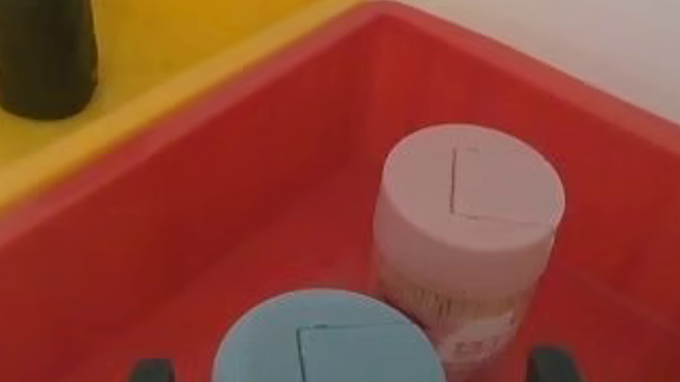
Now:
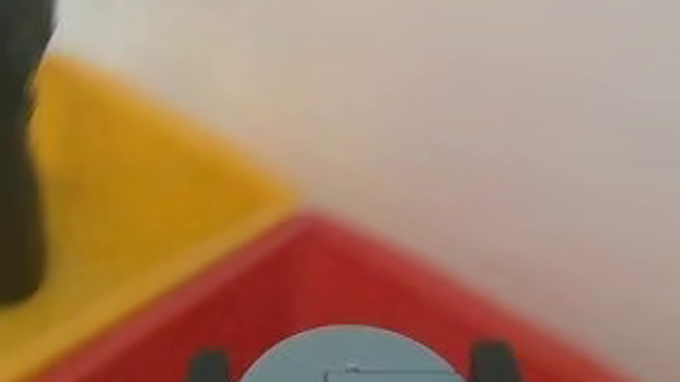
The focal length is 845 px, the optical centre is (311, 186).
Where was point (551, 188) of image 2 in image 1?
out of view
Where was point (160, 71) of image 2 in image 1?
out of view
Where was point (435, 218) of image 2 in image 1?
[512, 19]
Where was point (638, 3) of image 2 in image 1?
out of view
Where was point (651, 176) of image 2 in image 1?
out of view
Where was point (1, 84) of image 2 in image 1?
out of view
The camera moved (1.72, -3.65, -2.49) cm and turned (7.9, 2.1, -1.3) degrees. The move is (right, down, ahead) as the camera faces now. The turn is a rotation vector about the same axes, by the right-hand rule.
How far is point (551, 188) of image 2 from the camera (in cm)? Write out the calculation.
In image 1: out of view, so can't triangulate
Estimated depth: about 37.2 cm
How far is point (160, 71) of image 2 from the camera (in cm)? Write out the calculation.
In image 1: out of view, so can't triangulate
Estimated depth: about 50.9 cm
